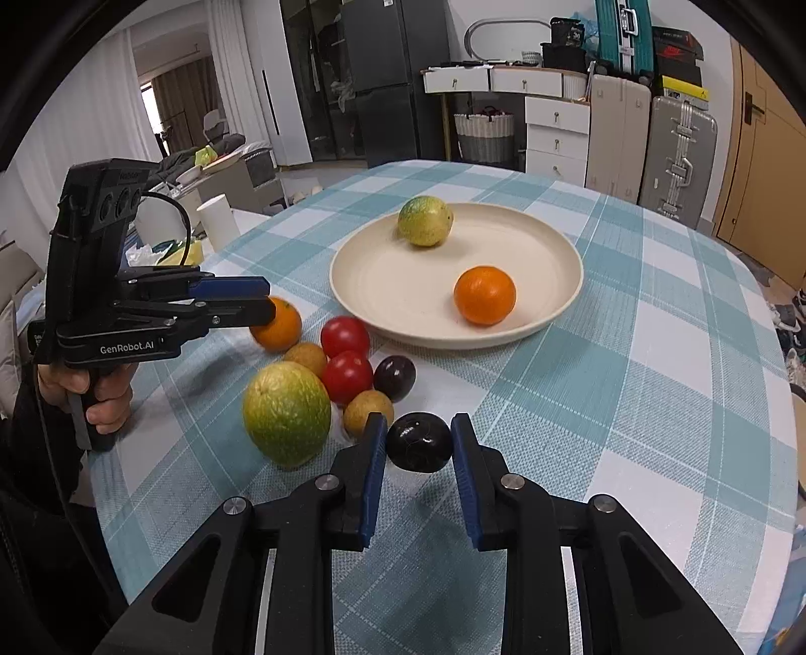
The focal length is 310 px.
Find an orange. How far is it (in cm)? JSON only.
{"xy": [485, 289], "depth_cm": 18.9}
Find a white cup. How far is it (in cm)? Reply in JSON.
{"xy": [214, 212], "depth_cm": 51.4}
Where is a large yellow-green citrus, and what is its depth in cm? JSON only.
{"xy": [286, 403], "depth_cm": 13.0}
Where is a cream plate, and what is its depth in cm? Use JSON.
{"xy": [396, 285], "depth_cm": 24.8}
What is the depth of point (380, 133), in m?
1.798
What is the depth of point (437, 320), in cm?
21.6
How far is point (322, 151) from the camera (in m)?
2.400
